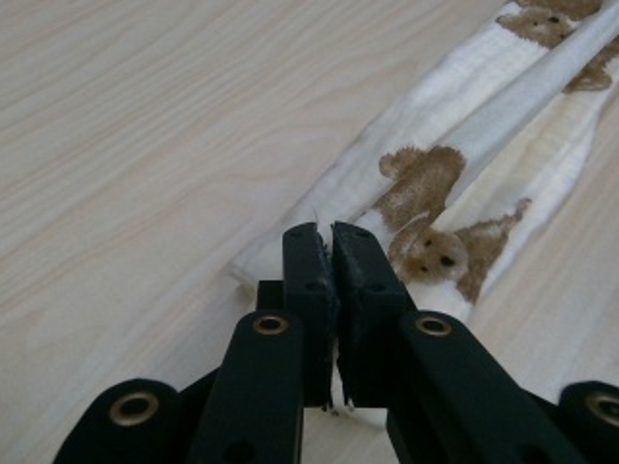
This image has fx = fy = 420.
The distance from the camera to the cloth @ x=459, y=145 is 17 centimeters.
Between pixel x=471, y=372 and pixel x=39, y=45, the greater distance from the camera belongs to pixel x=39, y=45.
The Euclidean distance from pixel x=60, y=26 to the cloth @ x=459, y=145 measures 23 centimeters.
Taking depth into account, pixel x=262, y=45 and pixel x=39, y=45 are 13 centimeters apart.
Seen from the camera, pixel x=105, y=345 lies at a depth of 15 centimeters.
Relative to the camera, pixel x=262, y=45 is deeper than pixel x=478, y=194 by 5 centimeters.
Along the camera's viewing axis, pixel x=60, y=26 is 24 centimeters out.
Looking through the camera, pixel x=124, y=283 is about 16 centimeters away.
